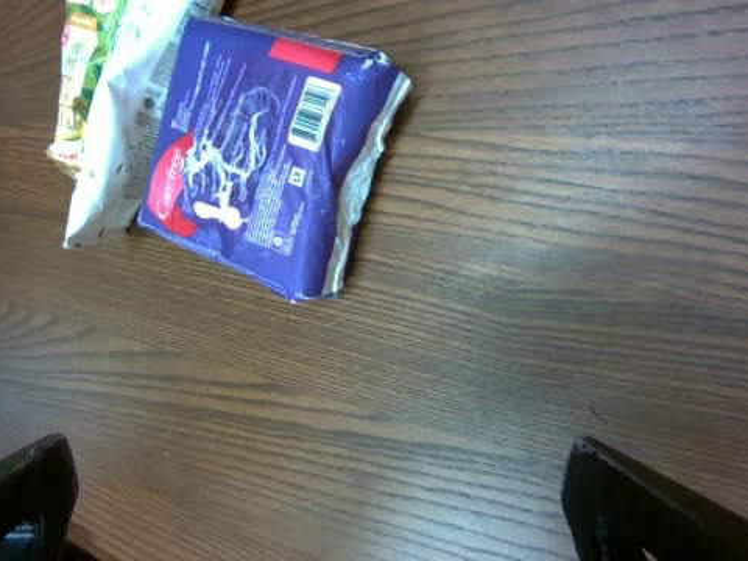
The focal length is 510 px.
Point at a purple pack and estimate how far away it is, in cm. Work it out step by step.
Location: (284, 100)
Endpoints: (227, 264), (304, 37)
Size in pixels = sqrt((304 - 227)^2 + (264 - 37)^2) = 240 px
Actual size ≈ 12.2 cm
Depth = focal length * actual size / size in pixels = 510 * 12.2 / 240 = 25.9 cm
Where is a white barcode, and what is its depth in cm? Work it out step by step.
Location: (318, 95)
Endpoints: (302, 146), (325, 82)
Size in pixels = sqrt((325 - 302)^2 + (146 - 82)^2) = 68 px
Actual size ≈ 3.2 cm
Depth = focal length * actual size / size in pixels = 510 * 3.2 / 68 = 24.0 cm
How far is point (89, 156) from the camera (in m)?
0.321
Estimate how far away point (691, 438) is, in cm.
23.0
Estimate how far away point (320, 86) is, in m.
0.240
